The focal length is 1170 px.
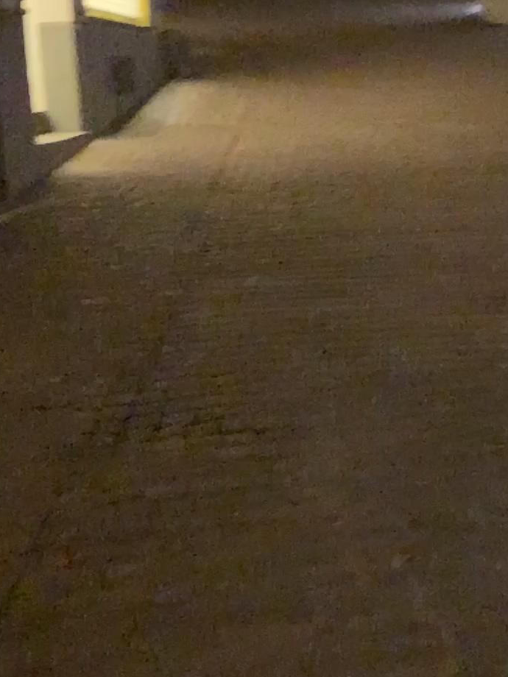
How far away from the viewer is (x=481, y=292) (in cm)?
467

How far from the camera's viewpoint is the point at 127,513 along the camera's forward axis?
3001 millimetres

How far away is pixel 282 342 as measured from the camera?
421 cm

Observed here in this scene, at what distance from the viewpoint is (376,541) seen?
2.76 m

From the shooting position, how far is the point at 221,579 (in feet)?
8.66

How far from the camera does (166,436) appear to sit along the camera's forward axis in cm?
347

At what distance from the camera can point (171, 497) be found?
3.08m

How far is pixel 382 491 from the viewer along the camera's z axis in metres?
3.01
